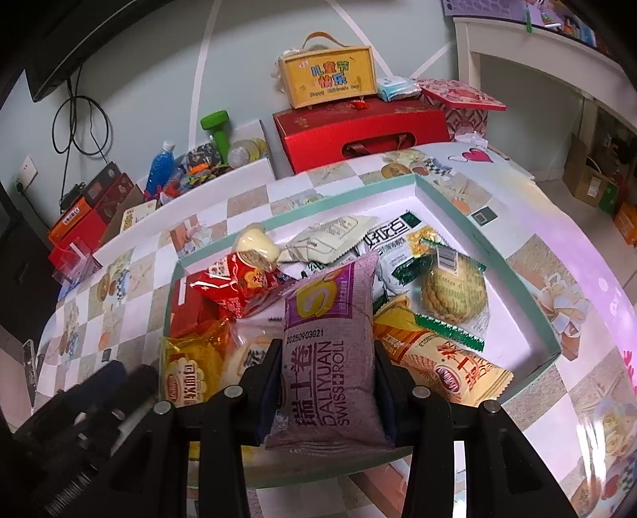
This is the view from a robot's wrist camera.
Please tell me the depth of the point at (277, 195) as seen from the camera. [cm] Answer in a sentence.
From the viewpoint of this photo, the point at (277, 195) is 30.9 centimetres away.

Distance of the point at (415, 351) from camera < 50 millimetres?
no

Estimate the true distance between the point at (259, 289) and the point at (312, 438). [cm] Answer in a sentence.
The distance of the point at (259, 289) from the point at (312, 438) is about 11.4 centimetres.

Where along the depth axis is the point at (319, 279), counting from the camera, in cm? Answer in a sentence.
The point at (319, 279) appears at a camera distance of 12.0 centimetres.

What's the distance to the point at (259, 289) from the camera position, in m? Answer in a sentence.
The point at (259, 289) appears at a camera distance of 0.170 metres.

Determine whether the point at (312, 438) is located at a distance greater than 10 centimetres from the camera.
no

